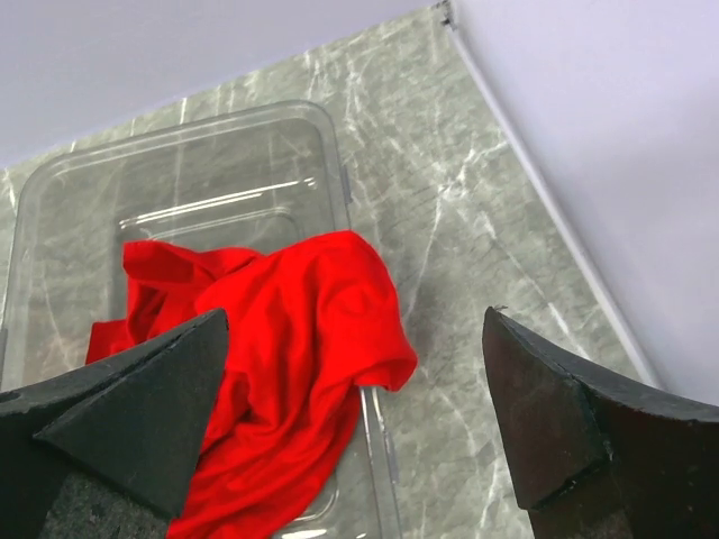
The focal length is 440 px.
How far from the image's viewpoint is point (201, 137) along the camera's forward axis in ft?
1.714

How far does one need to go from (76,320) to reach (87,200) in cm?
14.6

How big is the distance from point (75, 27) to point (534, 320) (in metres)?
0.529

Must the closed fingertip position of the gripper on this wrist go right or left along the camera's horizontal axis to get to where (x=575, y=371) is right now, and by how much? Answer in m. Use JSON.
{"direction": "right", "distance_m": 0.049}

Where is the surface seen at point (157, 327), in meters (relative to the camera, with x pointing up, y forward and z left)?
(-0.054, 0.395, 0.189)

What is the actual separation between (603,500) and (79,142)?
650mm

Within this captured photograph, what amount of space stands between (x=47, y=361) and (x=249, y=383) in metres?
0.274

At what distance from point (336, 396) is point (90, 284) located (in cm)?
32.7

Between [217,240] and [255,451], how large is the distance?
0.224 metres

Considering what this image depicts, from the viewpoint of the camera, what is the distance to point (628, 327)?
393mm

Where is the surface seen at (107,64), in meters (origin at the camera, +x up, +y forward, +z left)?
(0.222, 0.479, 0.286)

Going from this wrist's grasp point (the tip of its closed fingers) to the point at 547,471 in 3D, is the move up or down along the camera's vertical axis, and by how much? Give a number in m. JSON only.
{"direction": "down", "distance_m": 0.026}

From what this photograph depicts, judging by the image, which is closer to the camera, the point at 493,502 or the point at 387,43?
the point at 493,502

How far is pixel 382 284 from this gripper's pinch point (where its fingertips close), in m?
0.188

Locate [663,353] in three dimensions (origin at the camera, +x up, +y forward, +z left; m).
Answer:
(-0.074, 0.374, -0.253)

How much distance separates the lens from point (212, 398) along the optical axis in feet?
0.449

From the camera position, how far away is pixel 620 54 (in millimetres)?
311

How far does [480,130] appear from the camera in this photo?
47.6 centimetres

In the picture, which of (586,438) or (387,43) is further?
(387,43)

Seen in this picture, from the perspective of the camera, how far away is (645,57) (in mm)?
290

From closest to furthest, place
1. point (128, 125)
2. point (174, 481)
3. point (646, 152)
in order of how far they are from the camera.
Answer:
point (174, 481) → point (646, 152) → point (128, 125)

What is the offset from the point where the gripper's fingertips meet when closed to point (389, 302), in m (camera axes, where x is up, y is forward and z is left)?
(-0.008, 0.181, -0.021)

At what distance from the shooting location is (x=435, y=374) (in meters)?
0.400

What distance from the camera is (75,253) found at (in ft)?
1.618

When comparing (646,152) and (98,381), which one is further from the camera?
(646,152)

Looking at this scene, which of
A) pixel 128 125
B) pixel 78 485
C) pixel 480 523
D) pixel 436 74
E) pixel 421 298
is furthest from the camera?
pixel 128 125

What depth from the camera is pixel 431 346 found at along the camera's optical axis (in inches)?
16.08
